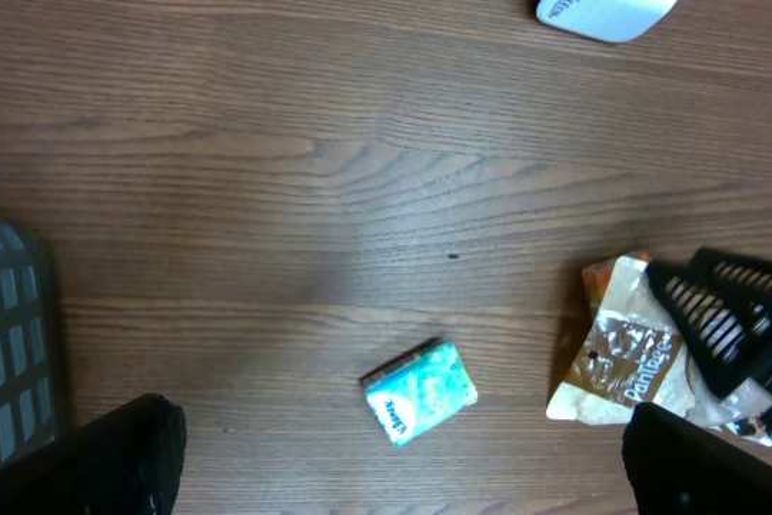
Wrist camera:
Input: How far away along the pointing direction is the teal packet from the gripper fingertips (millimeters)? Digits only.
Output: 194
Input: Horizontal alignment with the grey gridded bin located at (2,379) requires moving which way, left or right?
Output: left
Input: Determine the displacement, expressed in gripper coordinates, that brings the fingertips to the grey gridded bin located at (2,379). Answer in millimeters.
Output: left by 201, down by 85, forward by 110
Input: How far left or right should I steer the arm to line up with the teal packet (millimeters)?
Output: right by 15
